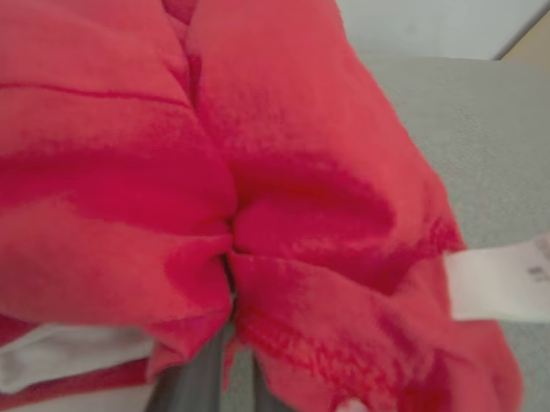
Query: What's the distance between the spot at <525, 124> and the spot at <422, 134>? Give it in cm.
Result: ~12.0 cm
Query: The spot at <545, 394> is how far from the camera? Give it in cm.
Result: ~14.3 cm
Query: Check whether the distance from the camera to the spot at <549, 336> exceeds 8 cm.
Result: Yes
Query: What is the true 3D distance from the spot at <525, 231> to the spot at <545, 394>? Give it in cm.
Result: ~9.1 cm
